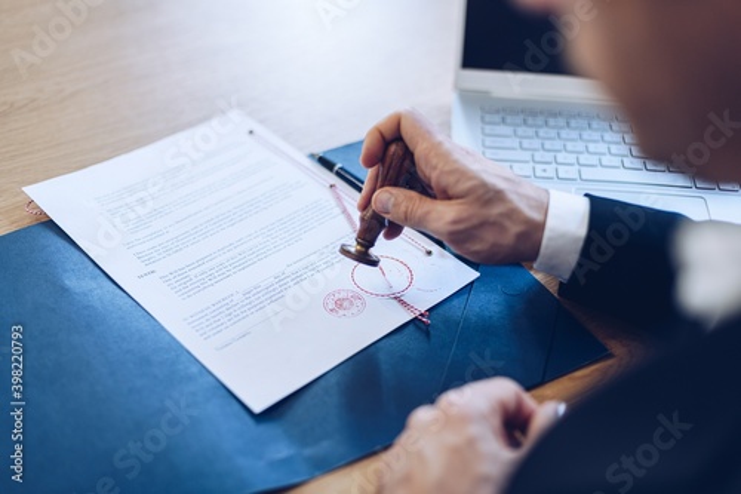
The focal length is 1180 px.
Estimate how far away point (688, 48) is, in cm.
70.4
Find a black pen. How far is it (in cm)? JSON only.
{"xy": [340, 171], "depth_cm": 89.1}
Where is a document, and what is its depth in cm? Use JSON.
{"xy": [246, 254], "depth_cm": 81.1}
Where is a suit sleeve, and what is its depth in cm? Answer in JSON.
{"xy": [626, 263], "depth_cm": 79.9}
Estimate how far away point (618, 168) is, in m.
0.920
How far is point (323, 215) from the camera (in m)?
0.851
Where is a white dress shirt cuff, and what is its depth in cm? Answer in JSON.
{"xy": [563, 235], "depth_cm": 80.5}
